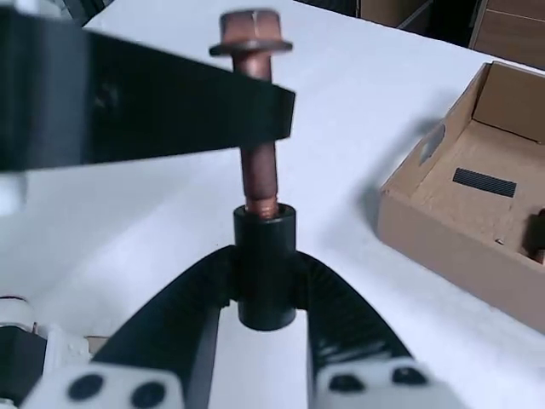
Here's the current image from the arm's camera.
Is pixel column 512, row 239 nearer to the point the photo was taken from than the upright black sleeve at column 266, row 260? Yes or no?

No

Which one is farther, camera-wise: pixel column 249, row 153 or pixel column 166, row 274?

Pixel column 166, row 274

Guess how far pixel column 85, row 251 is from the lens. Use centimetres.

36.2 cm

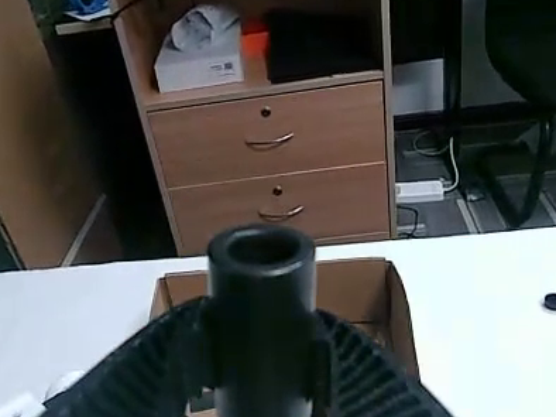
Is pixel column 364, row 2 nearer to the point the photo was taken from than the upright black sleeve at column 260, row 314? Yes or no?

No

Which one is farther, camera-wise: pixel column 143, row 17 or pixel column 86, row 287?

Pixel column 143, row 17

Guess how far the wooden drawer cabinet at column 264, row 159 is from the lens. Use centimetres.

148.4 cm

